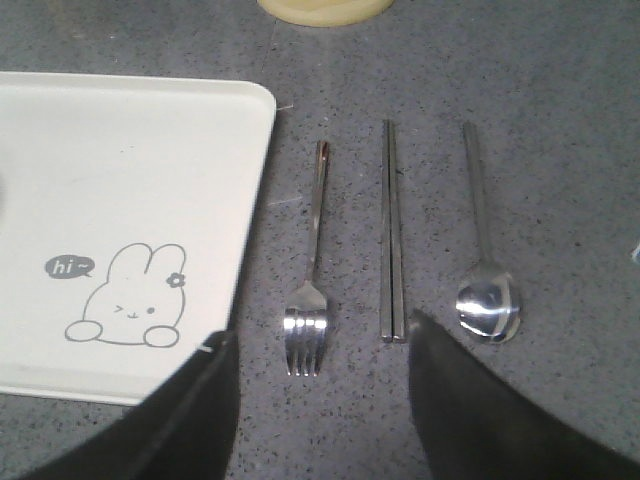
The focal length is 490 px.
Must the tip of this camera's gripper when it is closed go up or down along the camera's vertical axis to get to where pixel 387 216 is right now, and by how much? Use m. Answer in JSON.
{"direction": "up", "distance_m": 0.040}

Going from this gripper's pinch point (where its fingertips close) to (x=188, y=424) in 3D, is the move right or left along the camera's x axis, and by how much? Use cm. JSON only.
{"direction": "left", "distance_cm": 2.3}

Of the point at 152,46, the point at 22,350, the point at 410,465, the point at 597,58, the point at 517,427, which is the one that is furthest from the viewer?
the point at 152,46

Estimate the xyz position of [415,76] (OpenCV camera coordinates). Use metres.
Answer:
(0.085, -0.131, 0.428)

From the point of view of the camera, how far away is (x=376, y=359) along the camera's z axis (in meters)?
0.275

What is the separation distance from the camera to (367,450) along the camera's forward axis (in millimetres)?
247

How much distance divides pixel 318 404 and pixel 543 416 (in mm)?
200

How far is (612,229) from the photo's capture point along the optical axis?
32.3 centimetres

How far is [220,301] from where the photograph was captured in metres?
0.298

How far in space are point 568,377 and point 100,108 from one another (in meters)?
0.390

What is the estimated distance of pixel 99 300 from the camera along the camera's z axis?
0.302 m

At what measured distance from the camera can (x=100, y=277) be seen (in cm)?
31.2

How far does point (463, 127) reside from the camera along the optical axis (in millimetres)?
386

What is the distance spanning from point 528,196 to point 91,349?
29.5 centimetres

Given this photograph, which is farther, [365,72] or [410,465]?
[365,72]

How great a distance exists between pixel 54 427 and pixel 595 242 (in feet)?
1.096

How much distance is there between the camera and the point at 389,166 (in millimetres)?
363

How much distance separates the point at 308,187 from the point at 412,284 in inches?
4.12

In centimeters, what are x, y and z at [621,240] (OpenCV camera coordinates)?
(19.4, 0.8, 31.7)

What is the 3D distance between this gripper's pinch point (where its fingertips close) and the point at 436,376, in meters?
0.031

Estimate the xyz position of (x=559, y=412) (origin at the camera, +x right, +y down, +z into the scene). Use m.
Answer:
(0.125, 0.095, 0.255)

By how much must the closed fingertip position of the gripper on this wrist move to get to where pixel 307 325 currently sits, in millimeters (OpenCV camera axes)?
(-9, 25, 172)

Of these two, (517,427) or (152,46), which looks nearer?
(517,427)

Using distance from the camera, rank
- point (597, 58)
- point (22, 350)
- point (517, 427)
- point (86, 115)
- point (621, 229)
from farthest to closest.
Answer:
point (597, 58) → point (86, 115) → point (621, 229) → point (22, 350) → point (517, 427)

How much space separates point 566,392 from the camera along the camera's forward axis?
26.1 centimetres

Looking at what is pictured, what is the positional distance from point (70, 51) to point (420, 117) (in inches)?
13.06

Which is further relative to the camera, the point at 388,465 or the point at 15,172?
the point at 15,172
